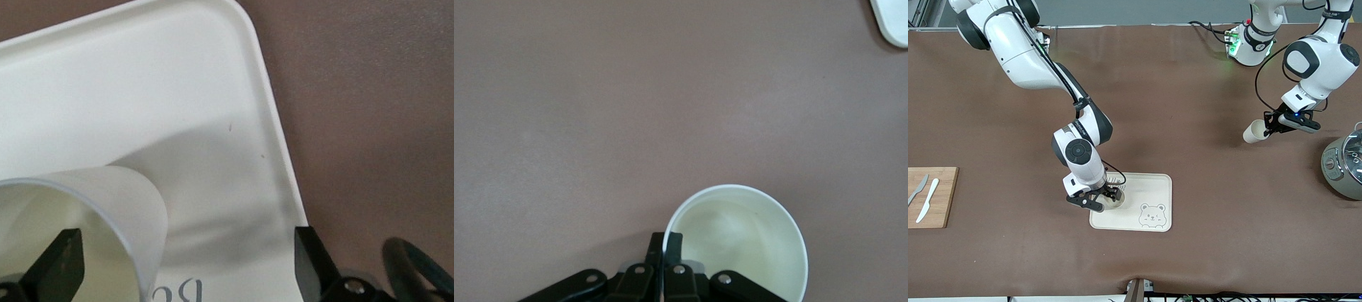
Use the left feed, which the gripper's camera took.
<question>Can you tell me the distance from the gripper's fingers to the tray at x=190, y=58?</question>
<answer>About 8.7 centimetres</answer>
